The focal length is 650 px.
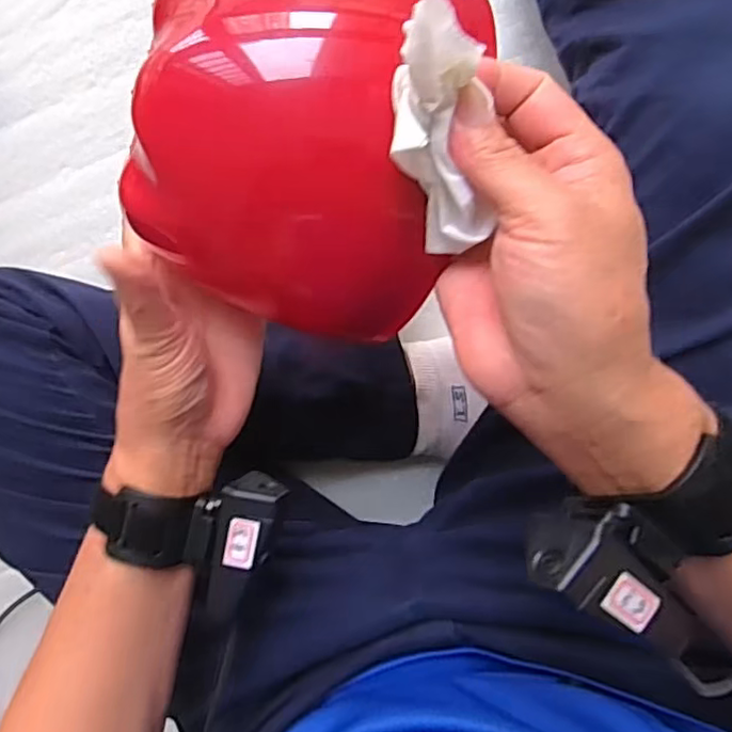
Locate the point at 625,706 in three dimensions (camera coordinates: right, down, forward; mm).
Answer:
(139, 181, 389)

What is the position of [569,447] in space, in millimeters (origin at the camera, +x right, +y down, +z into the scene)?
(77, 29, 261)

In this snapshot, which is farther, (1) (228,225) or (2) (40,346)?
(2) (40,346)

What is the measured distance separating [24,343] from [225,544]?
186 mm

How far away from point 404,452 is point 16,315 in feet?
0.99

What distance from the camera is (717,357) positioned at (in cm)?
37.1

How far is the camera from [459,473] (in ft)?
1.61

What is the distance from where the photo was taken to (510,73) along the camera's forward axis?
247mm

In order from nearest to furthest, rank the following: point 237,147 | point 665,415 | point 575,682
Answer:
point 665,415 < point 237,147 < point 575,682

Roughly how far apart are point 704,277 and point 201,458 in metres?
0.29

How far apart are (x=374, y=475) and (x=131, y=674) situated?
26.5 centimetres

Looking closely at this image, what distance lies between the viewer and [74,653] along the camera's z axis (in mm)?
333

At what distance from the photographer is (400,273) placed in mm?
357

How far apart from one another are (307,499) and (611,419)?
1.181 ft

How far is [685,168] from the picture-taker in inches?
13.72

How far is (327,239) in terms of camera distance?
34.7 centimetres

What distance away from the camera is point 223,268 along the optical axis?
12.99 inches

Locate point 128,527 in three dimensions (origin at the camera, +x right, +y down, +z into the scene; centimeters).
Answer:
(-12.1, 7.9, 33.2)

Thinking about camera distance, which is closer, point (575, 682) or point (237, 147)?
point (237, 147)

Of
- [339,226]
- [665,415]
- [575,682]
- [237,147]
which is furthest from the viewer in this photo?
[575,682]

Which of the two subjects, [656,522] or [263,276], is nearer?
[656,522]

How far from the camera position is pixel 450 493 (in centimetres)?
49.8

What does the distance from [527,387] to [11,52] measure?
56.6cm
